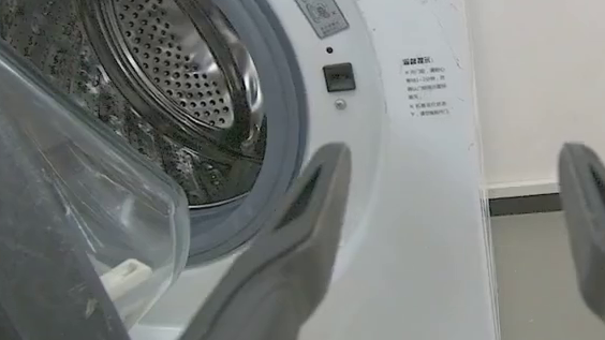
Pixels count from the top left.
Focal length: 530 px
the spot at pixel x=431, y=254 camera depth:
443 millimeters
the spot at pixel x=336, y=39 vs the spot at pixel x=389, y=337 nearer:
the spot at pixel x=336, y=39
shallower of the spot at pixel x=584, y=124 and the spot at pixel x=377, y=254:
the spot at pixel x=377, y=254
